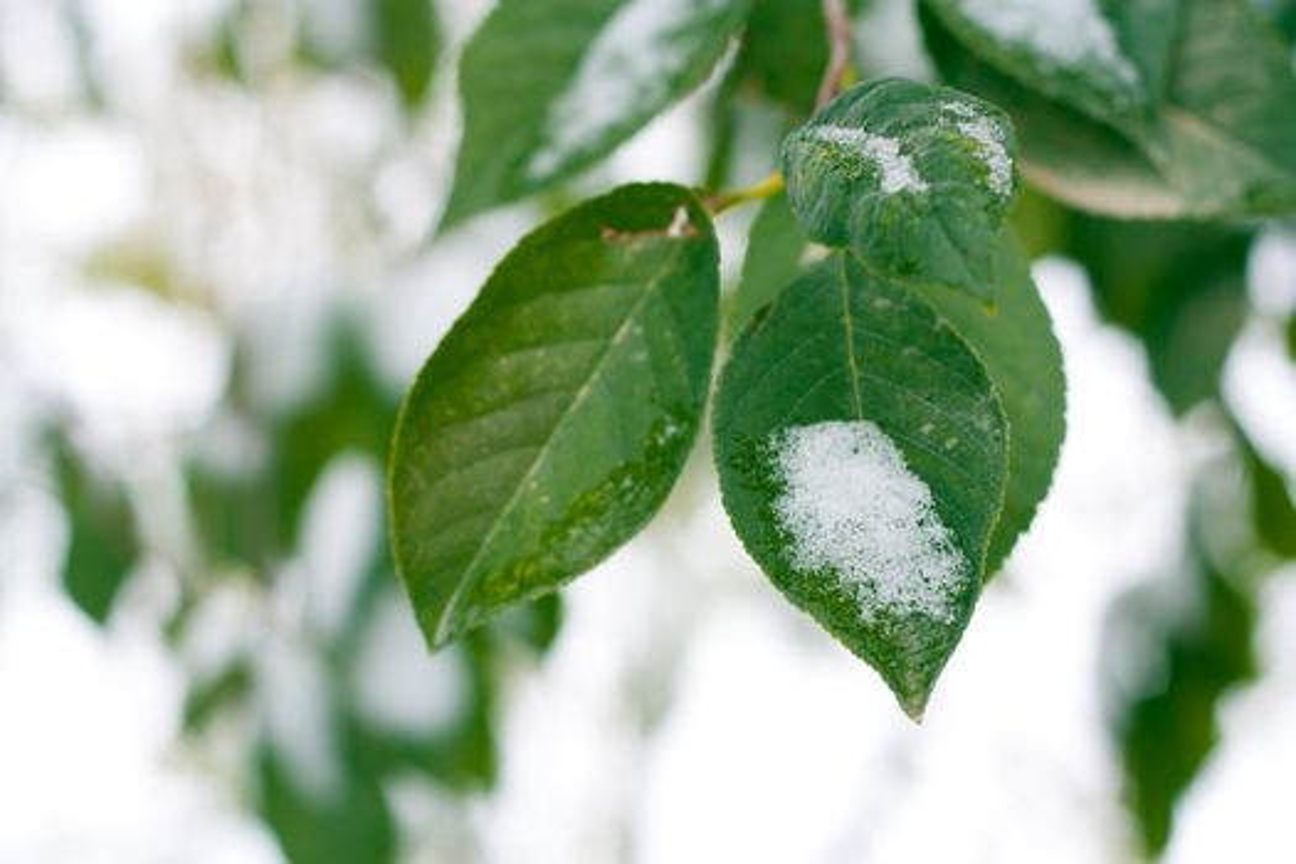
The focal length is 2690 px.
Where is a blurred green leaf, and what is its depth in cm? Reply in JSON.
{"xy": [554, 408], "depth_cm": 41.3}
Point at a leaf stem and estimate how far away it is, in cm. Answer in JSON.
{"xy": [746, 193], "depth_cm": 42.8}
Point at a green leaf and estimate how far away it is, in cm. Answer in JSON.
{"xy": [865, 467], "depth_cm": 36.9}
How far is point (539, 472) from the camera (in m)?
0.411
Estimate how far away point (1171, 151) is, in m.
0.481
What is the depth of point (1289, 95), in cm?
48.4
